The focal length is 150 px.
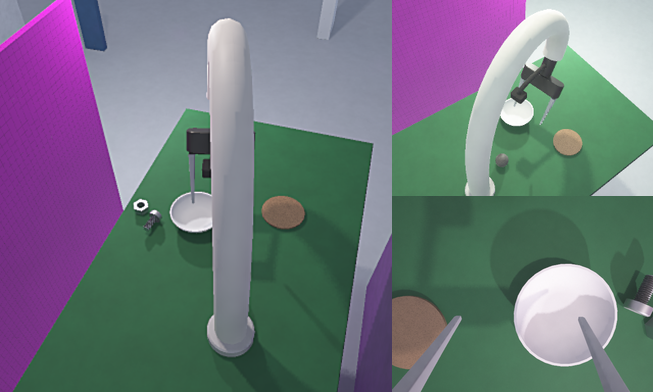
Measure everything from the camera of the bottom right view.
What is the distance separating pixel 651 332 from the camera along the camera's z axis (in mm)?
189

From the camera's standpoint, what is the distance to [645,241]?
186 millimetres

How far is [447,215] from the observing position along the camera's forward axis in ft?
0.637

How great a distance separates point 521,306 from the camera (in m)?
0.181

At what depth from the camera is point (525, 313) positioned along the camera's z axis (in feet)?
0.621

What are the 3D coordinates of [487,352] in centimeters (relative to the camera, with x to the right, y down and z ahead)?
(-4.8, 8.1, 21.3)

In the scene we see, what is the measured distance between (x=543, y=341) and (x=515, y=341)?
4.0 cm

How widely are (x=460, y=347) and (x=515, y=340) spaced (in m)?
0.076

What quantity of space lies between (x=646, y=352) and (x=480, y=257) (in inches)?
10.47

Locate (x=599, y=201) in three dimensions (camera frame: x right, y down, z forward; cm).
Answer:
(10.1, -12.1, 18.3)

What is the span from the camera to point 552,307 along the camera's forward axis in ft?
0.648

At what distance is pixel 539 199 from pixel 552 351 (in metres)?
0.197

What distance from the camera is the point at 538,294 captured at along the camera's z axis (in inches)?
7.61

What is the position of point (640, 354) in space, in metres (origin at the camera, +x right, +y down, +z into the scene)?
(0.168, 0.086, 0.204)

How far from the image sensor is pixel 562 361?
181 mm

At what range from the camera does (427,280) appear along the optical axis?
0.205 m

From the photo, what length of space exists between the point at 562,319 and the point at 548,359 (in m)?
0.053
